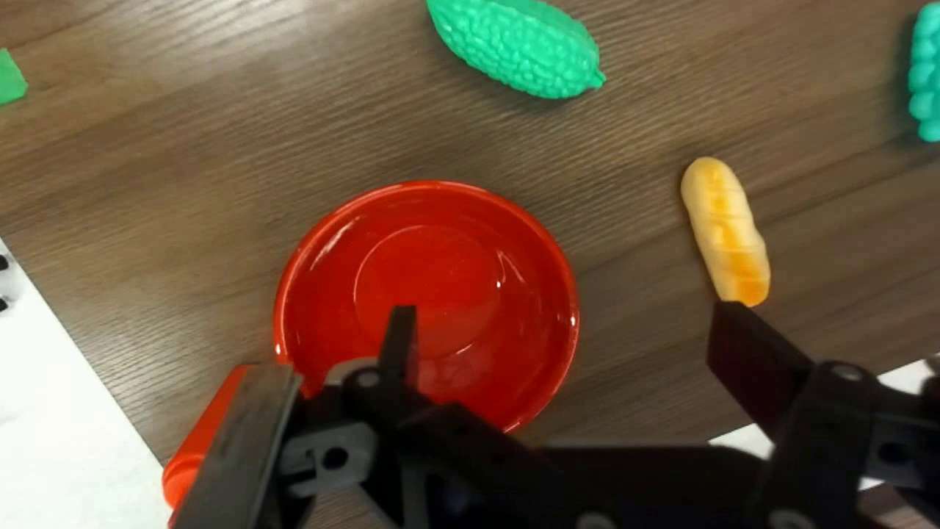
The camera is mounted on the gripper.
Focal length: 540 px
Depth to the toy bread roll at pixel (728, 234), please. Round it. Approximately 32 centimetres.
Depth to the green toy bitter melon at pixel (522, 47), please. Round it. Approximately 26 centimetres.
